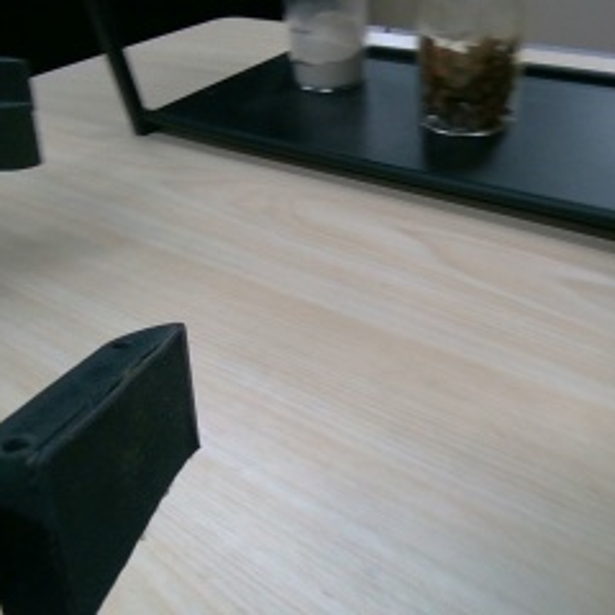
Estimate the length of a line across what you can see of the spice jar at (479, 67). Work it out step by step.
Physical size: about 5.8 cm
Opposite edges: (421, 67), (518, 67)
Size in the image = 518 - 421 = 97 px
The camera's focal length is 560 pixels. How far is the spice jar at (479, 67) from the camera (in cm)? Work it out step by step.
Depth = focal length * physical size / size in the image = 560 * 5.8 / 97 = 33.5 cm
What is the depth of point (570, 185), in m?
0.297
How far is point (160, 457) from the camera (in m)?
0.082
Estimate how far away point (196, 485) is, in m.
0.174
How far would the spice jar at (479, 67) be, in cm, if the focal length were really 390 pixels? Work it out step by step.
Depth = focal length * physical size / size in the image = 390 * 5.8 / 97 = 23.3 cm
